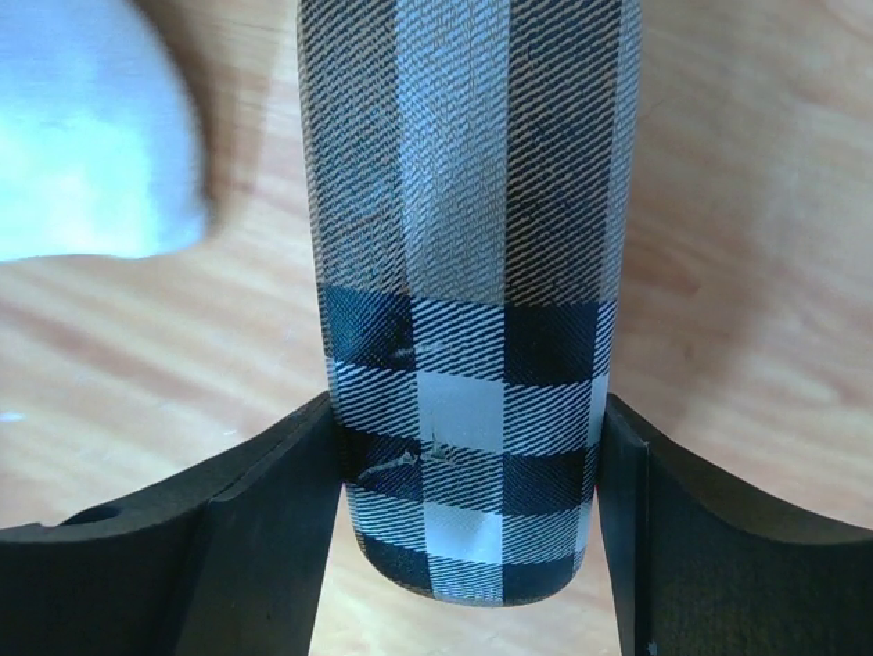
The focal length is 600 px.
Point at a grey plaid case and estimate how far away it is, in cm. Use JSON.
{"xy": [471, 93], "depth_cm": 9.4}
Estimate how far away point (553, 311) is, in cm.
10.9
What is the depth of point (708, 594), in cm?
6.9
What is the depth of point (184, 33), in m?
0.169
